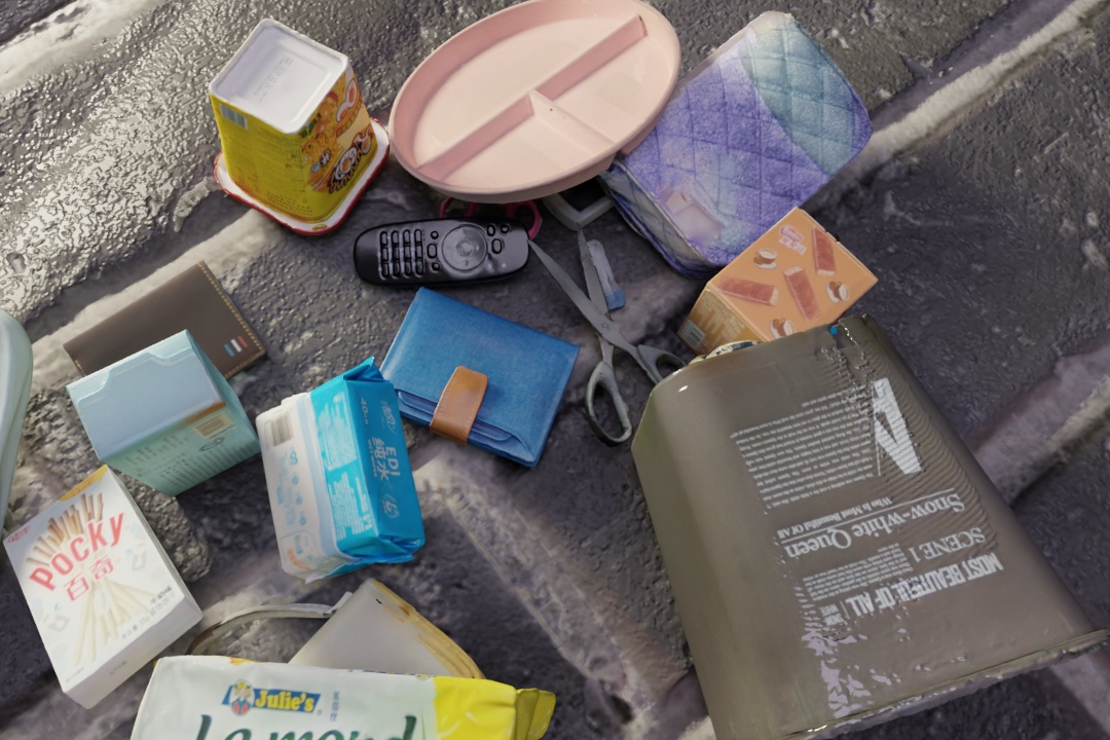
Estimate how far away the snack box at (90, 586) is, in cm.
60.6
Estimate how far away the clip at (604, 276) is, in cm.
72.8
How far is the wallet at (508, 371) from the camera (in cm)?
69.0
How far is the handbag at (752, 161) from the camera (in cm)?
72.6
